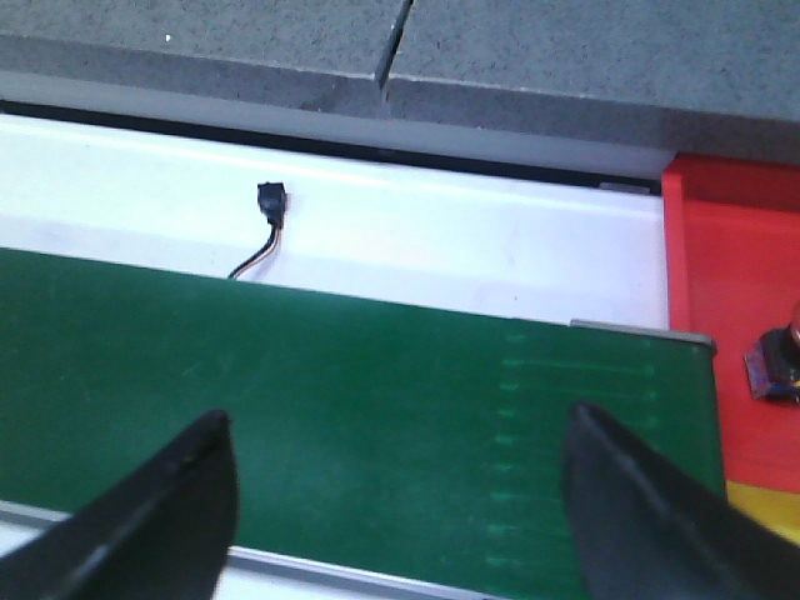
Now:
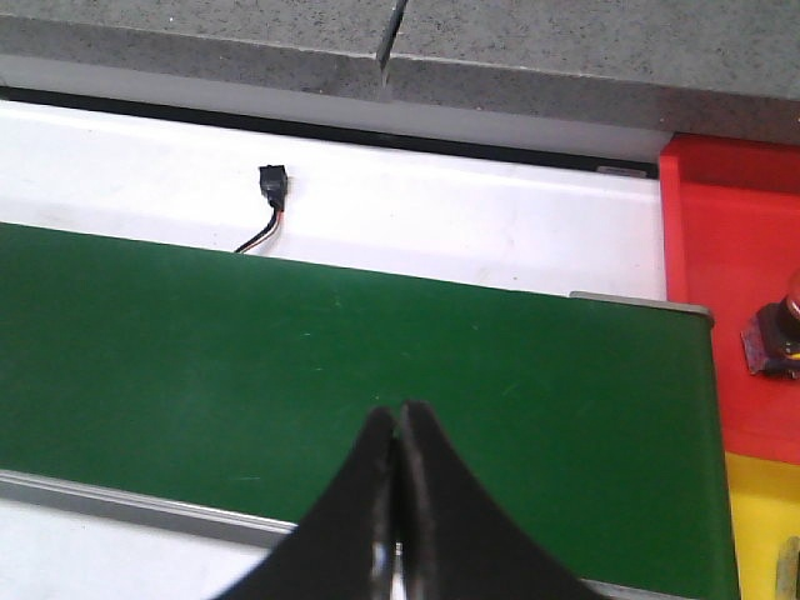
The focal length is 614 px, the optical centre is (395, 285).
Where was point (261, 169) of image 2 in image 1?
[260, 186]
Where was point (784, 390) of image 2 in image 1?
[787, 415]
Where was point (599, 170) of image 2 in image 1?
[601, 186]
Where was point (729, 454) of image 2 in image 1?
[730, 483]
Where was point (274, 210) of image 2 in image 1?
[272, 228]
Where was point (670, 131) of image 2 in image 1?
[673, 151]
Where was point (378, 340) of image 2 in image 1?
[377, 371]
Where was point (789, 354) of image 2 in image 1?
[792, 381]
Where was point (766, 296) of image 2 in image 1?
[770, 320]
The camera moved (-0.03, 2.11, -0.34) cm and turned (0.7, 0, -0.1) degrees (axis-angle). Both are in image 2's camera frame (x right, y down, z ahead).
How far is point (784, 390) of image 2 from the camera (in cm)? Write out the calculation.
Match in image 1: (787, 415)
Lens distortion: small
Corrected for the turn = (787, 415) rotated by (-0.7, 0, 0.1) degrees = (788, 424)
Shift in y = 424 − 390 = 34 px
Pixels from centre = 424 − 285 = 139 px
Depth = (focal length × move down − pixels from centre × move ahead) ÷ shift = (614 × 2.11 − 139 × (-0.34)) ÷ 34 = (1295.54 − (-47.26)) ÷ 34 = 1342.8 ÷ 34 = 39.5 cm
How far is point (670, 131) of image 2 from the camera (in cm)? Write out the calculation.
Match in image 1: (673, 151)
Lens distortion: small
Corrected for the turn = (673, 151) rotated by (-0.7, 0, 0.1) degrees = (673, 159)
Shift in y = 159 − 131 = 28 px
Pixels from centre = 159 − 285 = -126 px
Depth = (focal length × move down − pixels from centre × move ahead) ÷ shift = (614 × 2.11 − (-126) × (-0.34)) ÷ 28 = (1295.54 − 42.84) ÷ 28 = 1252.7 ÷ 28 = 44.7 cm
